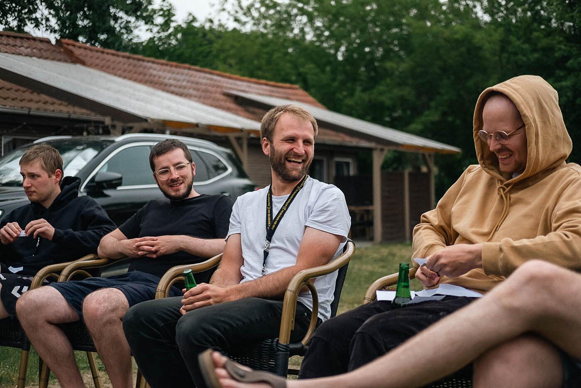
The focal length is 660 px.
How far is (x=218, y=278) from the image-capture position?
11.4 feet

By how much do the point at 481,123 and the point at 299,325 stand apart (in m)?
1.30

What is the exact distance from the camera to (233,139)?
1334 centimetres

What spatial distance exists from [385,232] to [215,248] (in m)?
15.4

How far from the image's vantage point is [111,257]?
13.3ft

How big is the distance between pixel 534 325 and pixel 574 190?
79 cm

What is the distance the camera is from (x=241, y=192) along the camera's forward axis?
800 centimetres

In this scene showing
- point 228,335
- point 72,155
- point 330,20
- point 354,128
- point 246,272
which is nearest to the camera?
point 228,335

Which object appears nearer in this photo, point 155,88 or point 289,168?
point 289,168

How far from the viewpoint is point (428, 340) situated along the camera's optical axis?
2111 mm

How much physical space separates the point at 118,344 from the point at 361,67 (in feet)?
94.9

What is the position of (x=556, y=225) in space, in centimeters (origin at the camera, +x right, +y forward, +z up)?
(104, 260, -12)

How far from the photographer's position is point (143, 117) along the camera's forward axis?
31.7 ft

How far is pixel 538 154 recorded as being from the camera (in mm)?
2717

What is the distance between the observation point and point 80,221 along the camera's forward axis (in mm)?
4328

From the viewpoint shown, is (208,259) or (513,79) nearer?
(513,79)

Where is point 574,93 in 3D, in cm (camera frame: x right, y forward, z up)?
(410, 955, 145)

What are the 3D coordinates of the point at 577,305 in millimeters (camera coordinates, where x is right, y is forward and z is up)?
(894, 2057, -348)

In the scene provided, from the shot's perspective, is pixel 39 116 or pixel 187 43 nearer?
pixel 39 116

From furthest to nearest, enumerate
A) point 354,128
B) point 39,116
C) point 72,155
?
point 354,128 → point 39,116 → point 72,155

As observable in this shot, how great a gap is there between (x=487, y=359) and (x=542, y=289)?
11.9 inches

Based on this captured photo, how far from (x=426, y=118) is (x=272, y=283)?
23935 mm

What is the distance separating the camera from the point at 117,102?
33.0 ft
